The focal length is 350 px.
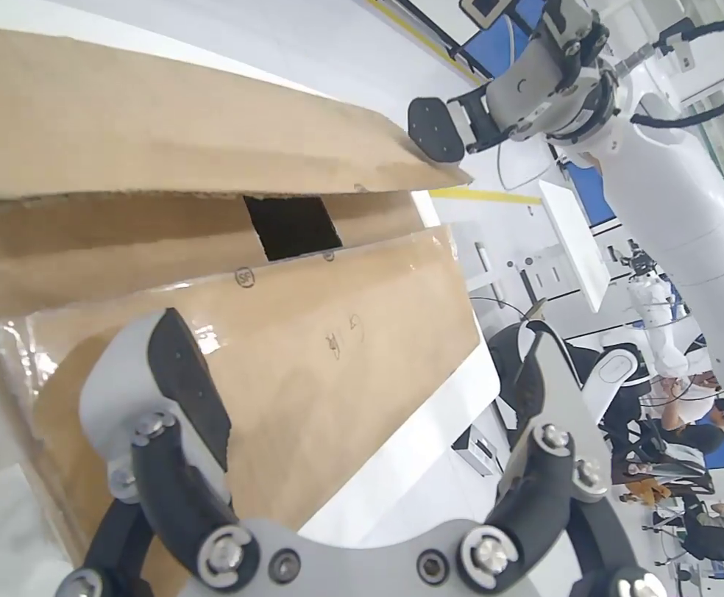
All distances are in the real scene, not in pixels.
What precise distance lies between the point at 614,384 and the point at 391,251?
1881 mm

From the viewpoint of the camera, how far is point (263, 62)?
148.9 centimetres

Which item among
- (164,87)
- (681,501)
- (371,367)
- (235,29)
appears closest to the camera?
(164,87)

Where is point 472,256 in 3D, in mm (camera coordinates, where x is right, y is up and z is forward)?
(757, 282, 2423)

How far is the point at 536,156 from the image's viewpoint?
5042mm

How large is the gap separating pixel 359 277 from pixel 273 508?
138 millimetres

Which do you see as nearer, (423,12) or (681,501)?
(423,12)

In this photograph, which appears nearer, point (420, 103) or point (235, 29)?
point (420, 103)

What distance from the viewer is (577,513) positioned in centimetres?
7.5

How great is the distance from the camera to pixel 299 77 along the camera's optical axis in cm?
164.3

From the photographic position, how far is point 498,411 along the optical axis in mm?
1903

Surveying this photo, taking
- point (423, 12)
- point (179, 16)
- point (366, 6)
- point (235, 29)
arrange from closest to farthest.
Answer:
point (179, 16), point (235, 29), point (366, 6), point (423, 12)

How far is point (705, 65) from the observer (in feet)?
12.34

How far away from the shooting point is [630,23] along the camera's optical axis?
4.26 metres

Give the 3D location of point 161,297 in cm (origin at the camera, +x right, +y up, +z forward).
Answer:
(-7.7, 0.1, 13.4)

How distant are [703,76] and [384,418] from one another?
605.0cm

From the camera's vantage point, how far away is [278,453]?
14.8 cm

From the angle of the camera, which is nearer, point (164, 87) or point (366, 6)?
point (164, 87)

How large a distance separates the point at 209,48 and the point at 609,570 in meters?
1.68

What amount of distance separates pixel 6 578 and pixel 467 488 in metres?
1.68

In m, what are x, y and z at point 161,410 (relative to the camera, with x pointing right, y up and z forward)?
(-0.047, -0.026, 0.078)

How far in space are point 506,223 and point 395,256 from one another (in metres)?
3.29

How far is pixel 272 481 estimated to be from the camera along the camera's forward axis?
14.2 centimetres
